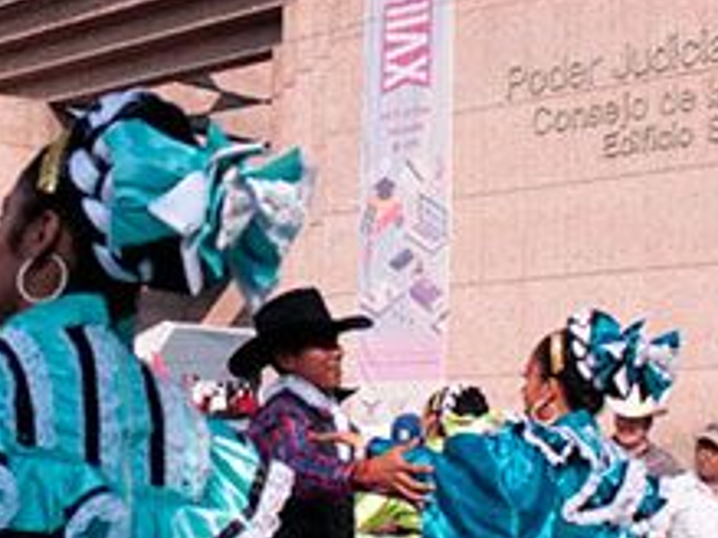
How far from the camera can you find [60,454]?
9.69ft

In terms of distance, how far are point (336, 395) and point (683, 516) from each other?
2.81 meters

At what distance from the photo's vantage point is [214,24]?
114 ft

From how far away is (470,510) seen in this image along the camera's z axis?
6393 mm

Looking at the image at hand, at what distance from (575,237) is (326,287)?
15.3 feet

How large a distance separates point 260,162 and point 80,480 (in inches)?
29.8

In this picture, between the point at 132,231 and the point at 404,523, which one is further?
the point at 404,523

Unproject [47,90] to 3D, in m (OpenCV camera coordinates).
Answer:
(-6.40, -3.68, 40.07)

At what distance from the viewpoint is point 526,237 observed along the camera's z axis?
27712 mm

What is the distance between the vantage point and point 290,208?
3455mm

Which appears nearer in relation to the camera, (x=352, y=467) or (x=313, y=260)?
(x=352, y=467)

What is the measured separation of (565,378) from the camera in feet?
22.8

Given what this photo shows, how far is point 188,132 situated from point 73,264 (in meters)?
0.31

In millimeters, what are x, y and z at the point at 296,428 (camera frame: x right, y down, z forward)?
(-239, 607, 7516)

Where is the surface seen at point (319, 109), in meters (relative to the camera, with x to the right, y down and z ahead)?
(-0.62, -2.48, 30.70)

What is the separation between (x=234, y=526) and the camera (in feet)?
10.9

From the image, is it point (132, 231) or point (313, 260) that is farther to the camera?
point (313, 260)

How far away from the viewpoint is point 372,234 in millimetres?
29690

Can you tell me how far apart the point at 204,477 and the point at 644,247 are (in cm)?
2336

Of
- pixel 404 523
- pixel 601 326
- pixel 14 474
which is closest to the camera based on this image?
pixel 14 474

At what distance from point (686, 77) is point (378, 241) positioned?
5.68 metres

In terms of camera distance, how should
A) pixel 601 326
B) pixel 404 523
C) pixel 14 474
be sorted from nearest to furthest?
pixel 14 474, pixel 601 326, pixel 404 523

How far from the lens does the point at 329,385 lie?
25.4 feet
